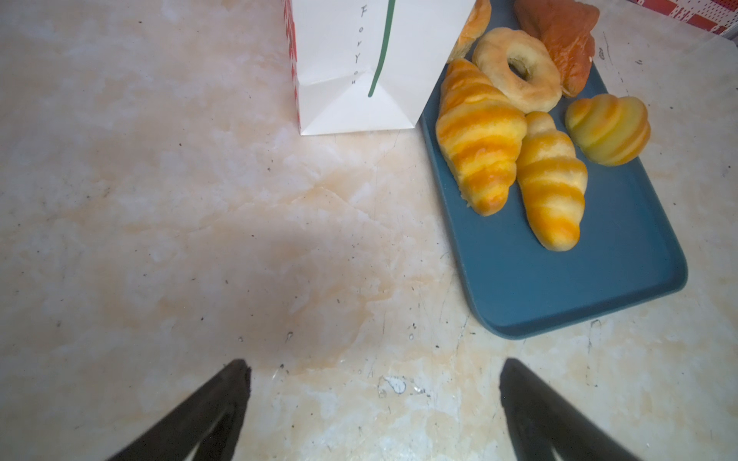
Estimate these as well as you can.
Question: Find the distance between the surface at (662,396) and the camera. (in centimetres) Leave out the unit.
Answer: 24.0

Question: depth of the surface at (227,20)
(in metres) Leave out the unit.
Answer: 0.244

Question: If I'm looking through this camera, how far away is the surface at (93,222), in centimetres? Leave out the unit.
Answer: 17.4

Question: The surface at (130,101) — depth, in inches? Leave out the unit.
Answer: 7.9

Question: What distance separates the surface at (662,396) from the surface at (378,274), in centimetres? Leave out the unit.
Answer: 28.8

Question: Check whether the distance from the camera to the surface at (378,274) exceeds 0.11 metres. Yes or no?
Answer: Yes.

